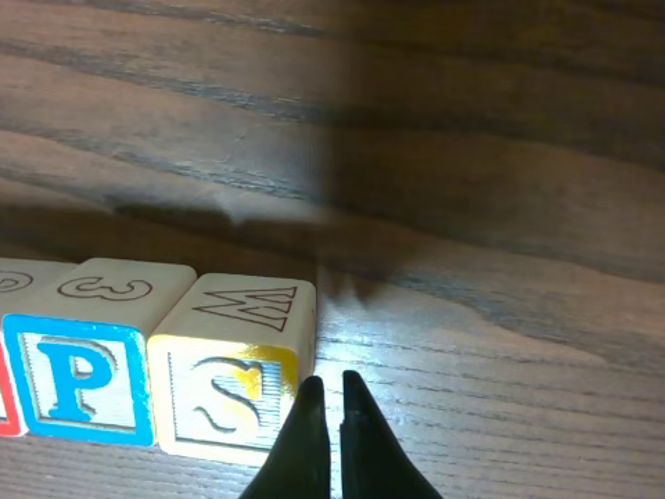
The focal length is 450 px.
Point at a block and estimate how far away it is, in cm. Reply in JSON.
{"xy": [75, 331], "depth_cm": 8.9}
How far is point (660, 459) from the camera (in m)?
0.118
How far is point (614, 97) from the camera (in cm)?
9.1
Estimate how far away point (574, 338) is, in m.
0.109
